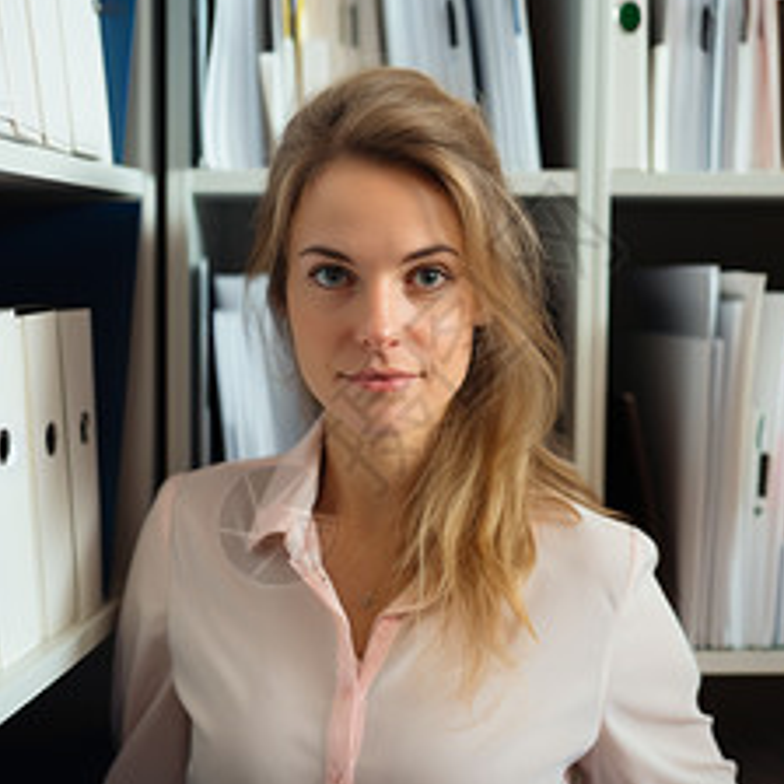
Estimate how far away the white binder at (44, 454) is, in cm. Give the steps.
Opposite edges: (40, 311), (59, 634)
True span ≈ 30.5 cm
Apparent span = √((59 - 40)² + (634 - 311)²) = 324 px
Focal length ≈ 1170 px
Distance = focal length × true span / apparent span = 1170 × 30.5 / 324 = 110.1 cm
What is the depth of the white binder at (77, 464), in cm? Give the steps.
Opposite edges: (73, 309), (91, 617)
True span ≈ 31.4 cm
Apparent span = √((91 - 73)² + (617 - 309)²) = 309 px
Distance = focal length × true span / apparent span = 1170 × 31.4 / 309 = 118.9 cm
